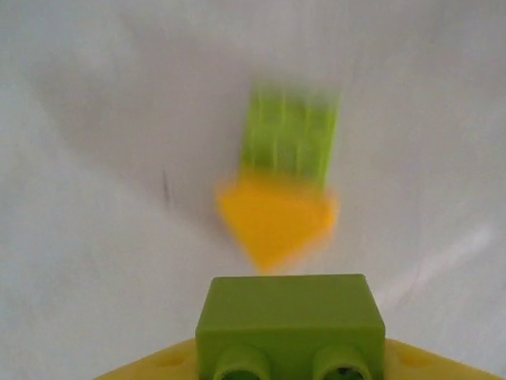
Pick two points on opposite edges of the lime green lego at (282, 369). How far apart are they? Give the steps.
Real size ≈ 3.2 cm
Endpoints: (199, 369), (383, 369)
Size in the image = 383 − 199 = 184 px
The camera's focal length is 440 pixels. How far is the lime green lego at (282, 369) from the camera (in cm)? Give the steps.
Depth = focal length × real size ÷ size in the image = 440 × 3.2 ÷ 184 = 7.7 cm
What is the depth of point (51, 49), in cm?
15.8
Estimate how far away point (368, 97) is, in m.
0.174
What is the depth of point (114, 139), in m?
0.163
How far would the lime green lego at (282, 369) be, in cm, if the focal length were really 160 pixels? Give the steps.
Depth = focal length × real size ÷ size in the image = 160 × 3.2 ÷ 184 = 2.8 cm
